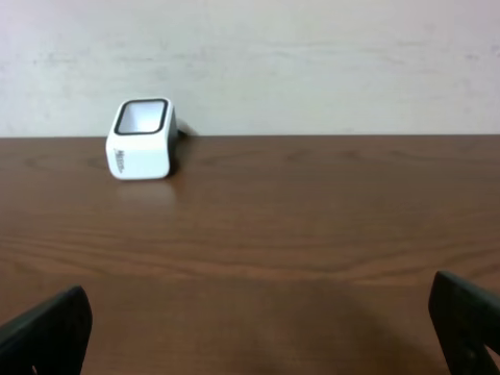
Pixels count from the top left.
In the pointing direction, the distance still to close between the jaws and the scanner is 15 inches.
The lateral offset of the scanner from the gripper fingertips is 6 inches to the left.
